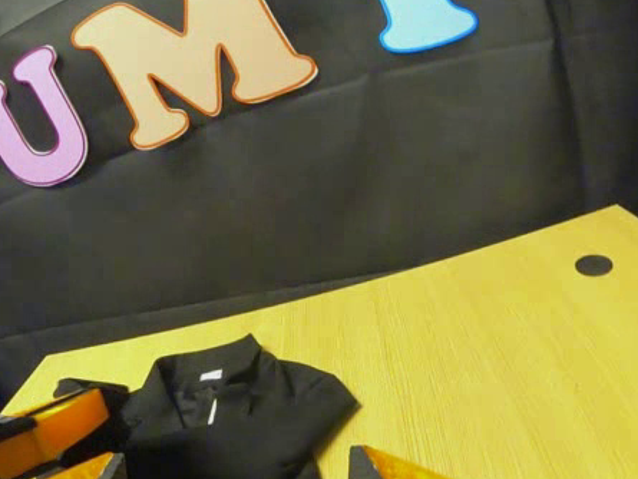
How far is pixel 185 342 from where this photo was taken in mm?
670

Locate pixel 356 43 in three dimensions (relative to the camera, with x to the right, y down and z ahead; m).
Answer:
(0.072, -0.347, 0.687)

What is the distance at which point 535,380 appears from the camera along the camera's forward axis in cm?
41.7

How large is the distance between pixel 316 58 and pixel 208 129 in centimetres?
22.5

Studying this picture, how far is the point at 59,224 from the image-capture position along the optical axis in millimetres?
861

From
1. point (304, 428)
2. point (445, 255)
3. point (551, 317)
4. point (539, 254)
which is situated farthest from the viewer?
point (445, 255)

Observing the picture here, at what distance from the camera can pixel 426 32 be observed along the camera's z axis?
66.5cm

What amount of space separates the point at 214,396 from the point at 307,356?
0.12 meters

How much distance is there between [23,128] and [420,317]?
2.708ft

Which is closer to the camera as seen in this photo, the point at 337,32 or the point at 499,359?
the point at 499,359

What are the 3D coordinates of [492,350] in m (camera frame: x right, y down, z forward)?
(0.193, 0.128, 0.477)

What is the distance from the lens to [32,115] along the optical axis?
778 millimetres

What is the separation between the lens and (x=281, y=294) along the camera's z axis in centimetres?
85.1

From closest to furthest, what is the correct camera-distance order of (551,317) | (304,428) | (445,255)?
(304,428) < (551,317) < (445,255)

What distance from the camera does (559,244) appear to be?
0.64 m

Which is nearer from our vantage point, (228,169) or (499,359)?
(499,359)

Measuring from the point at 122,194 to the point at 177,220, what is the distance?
0.394 feet

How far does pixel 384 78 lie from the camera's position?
70.1 centimetres

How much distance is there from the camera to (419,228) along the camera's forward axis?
771 mm

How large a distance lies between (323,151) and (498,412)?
51.8 cm

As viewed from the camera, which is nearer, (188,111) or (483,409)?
(483,409)

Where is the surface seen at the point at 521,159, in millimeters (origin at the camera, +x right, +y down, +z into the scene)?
(329, -149, 706)

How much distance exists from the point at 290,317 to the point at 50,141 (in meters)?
0.60
